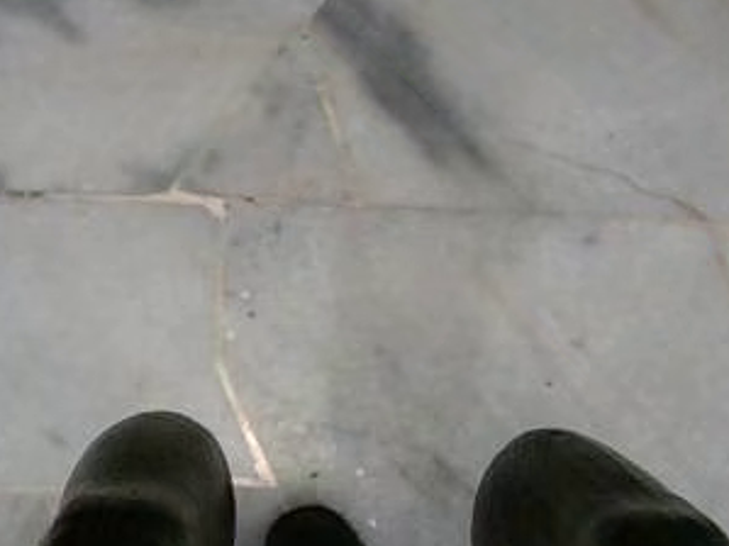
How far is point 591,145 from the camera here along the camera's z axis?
715 millimetres

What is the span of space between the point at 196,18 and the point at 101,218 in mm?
155

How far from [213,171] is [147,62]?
90mm

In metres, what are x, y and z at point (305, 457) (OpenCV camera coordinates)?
(-0.039, 0.124, 0.660)

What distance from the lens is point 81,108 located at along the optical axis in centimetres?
68.9

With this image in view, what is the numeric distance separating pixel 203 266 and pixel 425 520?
22.7cm

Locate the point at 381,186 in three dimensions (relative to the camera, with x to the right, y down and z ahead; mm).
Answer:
(11, -58, 698)

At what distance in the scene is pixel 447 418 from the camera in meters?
0.67

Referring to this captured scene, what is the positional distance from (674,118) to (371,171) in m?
0.21

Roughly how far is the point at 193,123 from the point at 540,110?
23.9 cm

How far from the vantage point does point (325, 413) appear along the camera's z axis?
666mm

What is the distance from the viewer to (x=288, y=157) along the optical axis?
69.5 centimetres

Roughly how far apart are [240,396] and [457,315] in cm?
15.7

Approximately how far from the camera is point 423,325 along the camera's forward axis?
0.68 m

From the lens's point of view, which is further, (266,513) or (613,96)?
(613,96)

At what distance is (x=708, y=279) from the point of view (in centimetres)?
70.4

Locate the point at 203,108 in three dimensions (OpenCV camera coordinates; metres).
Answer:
(-0.112, -0.112, 0.697)

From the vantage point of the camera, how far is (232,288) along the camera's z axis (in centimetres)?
67.6

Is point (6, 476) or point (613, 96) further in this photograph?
point (613, 96)

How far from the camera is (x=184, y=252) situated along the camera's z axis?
67.8 cm

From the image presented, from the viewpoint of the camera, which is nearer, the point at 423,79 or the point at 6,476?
the point at 6,476
